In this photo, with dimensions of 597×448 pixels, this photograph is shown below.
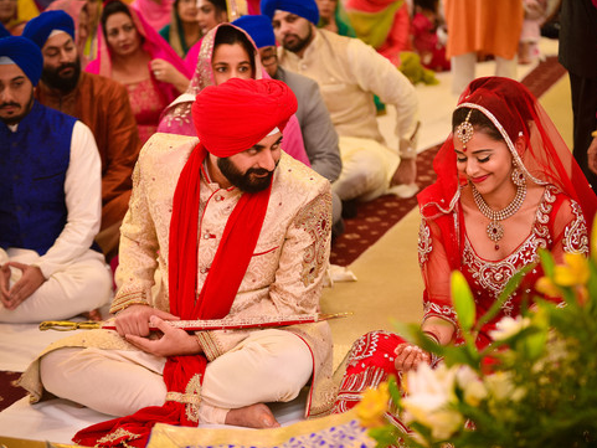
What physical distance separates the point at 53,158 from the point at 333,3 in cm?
287

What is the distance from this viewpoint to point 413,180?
491 centimetres

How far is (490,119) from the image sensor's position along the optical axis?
2323 millimetres

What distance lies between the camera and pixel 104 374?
2.53 m

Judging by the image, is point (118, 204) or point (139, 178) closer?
point (139, 178)

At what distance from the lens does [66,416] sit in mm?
2617

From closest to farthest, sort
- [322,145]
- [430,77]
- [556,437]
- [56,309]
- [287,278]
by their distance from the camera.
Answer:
1. [556,437]
2. [287,278]
3. [56,309]
4. [322,145]
5. [430,77]

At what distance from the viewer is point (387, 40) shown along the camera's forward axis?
8092 mm

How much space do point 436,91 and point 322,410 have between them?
19.4 feet

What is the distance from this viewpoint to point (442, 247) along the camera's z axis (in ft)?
8.24

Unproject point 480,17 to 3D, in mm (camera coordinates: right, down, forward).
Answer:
(1342, -1515, 6409)

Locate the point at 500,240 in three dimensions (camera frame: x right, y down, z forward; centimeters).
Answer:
(57, 5, 243)

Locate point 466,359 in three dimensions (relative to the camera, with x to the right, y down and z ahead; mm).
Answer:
(208, 168, 1077)

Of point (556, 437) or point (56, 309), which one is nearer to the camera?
point (556, 437)

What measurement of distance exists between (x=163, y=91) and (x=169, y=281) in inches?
81.1

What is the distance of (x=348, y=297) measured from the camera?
11.6ft

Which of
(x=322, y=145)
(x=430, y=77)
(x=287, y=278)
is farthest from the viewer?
(x=430, y=77)

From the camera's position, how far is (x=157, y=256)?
2.86 meters

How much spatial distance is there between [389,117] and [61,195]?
4103 millimetres

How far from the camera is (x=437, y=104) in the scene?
7.46m

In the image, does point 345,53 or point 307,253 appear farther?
point 345,53

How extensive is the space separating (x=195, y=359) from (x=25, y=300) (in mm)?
1033

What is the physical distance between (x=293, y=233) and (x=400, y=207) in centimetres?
212
